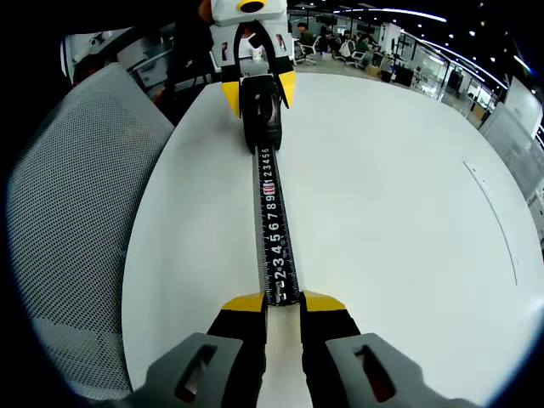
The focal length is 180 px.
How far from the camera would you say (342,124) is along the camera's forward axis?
254 millimetres

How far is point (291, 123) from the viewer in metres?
0.254

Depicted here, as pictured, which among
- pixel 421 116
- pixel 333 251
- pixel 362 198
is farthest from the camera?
pixel 421 116

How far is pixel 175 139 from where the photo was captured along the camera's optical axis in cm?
25.2

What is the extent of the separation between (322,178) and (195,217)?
0.139m

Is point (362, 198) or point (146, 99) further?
point (146, 99)

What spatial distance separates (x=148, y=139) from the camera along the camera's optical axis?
0.233 meters

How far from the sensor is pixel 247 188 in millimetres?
184

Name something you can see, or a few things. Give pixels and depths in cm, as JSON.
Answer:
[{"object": "case", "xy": [258, 109], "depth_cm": 17.6}, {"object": "blade", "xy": [274, 229], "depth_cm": 14.5}]

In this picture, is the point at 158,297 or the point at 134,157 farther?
the point at 134,157

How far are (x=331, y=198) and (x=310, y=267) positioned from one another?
0.073 meters

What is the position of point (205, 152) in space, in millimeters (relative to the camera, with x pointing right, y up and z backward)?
(-101, 77, -223)

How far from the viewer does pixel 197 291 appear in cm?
12.5

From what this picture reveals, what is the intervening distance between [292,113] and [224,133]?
0.118 meters

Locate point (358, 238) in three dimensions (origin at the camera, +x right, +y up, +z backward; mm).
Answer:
(70, -26, -148)

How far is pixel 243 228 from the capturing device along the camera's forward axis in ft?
0.518

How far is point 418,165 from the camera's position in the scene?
0.205 meters

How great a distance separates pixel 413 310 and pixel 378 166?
0.172 m
